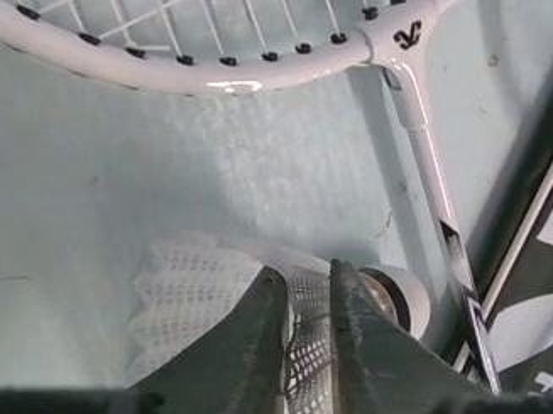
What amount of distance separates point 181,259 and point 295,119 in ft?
0.14

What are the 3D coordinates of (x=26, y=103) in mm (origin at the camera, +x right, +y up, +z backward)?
(-48, 20, -131)

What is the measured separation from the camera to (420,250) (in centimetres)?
20.1

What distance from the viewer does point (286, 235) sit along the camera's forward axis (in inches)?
6.86

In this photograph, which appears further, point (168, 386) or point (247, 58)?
point (247, 58)

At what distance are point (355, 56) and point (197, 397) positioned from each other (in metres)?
0.10

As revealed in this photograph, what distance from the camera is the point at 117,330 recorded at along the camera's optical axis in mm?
161

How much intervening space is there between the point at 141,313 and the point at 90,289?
0.01m

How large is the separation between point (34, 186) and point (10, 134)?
0.040ft

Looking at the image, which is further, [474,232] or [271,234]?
[474,232]

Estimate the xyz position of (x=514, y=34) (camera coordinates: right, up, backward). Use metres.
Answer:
(0.070, 0.050, -0.188)

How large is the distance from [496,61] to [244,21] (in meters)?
0.09

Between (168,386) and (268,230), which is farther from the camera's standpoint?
(268,230)

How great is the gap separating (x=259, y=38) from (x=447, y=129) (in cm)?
7.1

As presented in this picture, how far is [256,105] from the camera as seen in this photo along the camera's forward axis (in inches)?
6.09

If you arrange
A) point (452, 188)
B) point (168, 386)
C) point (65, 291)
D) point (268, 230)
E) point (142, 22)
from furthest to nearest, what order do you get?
point (452, 188) > point (268, 230) > point (65, 291) > point (142, 22) > point (168, 386)

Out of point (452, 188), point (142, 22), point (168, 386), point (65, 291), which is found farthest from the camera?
point (452, 188)

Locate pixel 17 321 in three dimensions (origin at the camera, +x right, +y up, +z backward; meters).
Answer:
(-0.056, -0.025, -0.148)

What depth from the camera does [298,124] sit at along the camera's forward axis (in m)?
0.16

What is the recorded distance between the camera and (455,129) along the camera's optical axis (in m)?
0.19

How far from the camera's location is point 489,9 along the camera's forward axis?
0.18 meters

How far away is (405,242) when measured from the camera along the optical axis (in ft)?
0.65

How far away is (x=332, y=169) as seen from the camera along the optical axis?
0.17 meters
